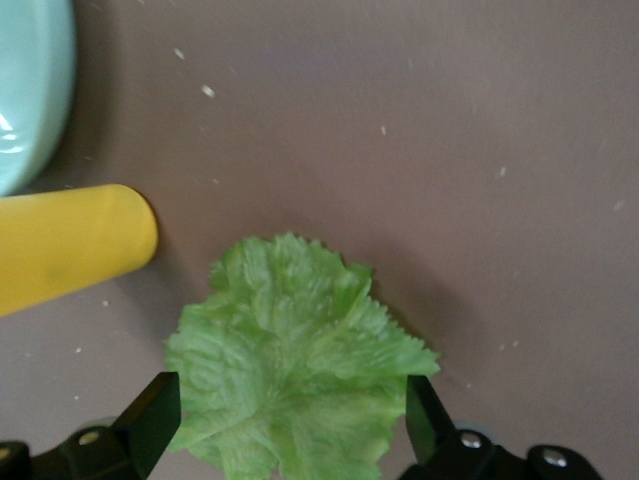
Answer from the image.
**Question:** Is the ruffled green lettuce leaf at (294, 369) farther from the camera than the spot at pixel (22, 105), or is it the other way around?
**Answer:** the spot at pixel (22, 105)

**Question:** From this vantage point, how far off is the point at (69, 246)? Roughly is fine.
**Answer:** roughly 6 inches

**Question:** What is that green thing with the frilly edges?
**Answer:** It is a lettuce leaf.

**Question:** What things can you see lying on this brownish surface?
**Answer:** lettuce leaf, yellow rounded object, pale teal dish

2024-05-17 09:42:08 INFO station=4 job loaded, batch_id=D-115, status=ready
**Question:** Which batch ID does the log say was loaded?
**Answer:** The log gives the batch ID as D-115.

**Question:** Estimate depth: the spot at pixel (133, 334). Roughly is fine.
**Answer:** roughly 9 inches

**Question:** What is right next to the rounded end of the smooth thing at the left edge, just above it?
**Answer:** the pale teal dish

